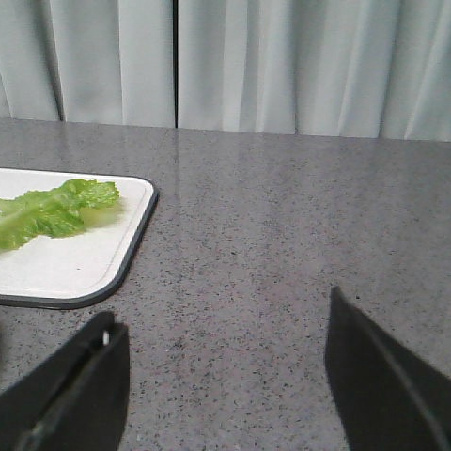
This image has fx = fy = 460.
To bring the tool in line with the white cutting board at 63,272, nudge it left.
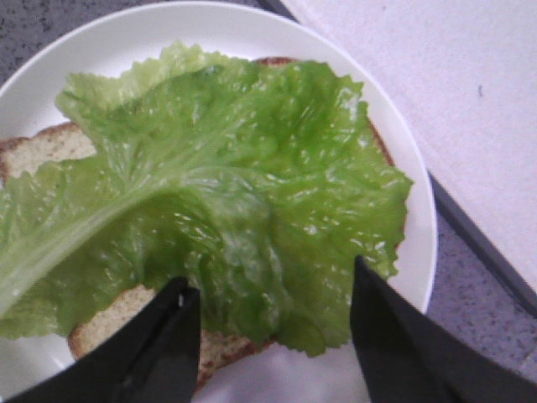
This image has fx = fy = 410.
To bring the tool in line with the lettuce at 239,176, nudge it left.
